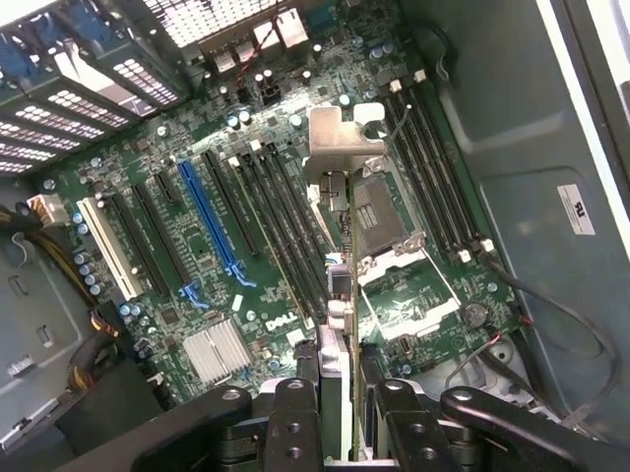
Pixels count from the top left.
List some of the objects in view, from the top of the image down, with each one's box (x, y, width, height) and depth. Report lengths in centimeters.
1. black cable: [415, 19, 44, 62]; 28.1 cm
2. black RAM module: [202, 152, 57, 103]; 30.1 cm
3. black RAM module: [132, 183, 58, 102]; 30.2 cm
4. black RAM module: [109, 194, 60, 102]; 30.4 cm
5. silver heatsink: [183, 320, 68, 64]; 31.5 cm
6. black cable: [510, 329, 39, 75]; 35.1 cm
7. black cable: [68, 330, 47, 59]; 25.2 cm
8. black cable: [478, 350, 68, 56]; 34.3 cm

